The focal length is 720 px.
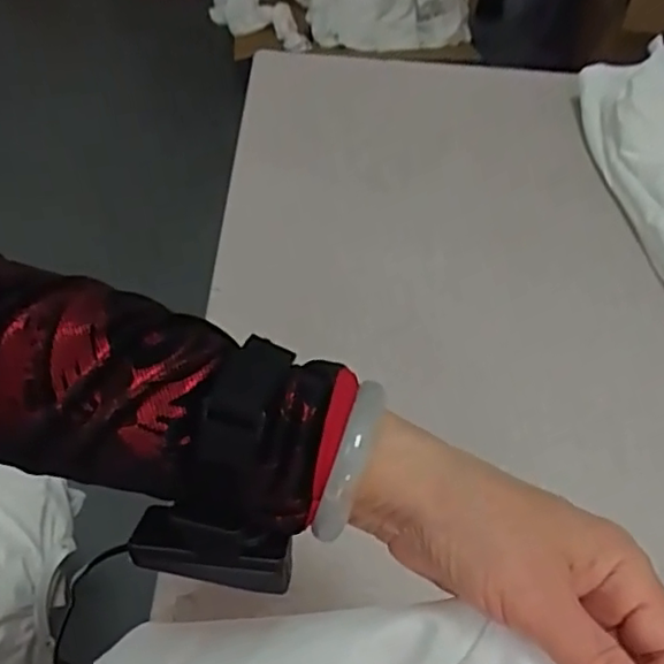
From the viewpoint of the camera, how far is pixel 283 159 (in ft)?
2.744

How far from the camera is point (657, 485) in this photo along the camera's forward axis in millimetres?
556

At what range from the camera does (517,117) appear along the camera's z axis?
2.733 feet

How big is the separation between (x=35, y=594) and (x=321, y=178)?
1.864 feet

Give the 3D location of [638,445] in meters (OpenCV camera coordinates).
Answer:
(0.243, 0.097, 0.581)

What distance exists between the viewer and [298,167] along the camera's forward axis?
84.1 cm

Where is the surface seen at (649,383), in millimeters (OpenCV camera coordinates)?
(264, 50, 619)

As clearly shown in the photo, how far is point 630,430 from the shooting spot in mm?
592

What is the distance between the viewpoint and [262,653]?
1.092ft

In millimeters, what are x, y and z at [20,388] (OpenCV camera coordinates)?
(-123, 24, 273)

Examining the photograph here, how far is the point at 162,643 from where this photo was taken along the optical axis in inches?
16.10

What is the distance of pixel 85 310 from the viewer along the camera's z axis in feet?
0.922

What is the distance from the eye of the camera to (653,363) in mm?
631
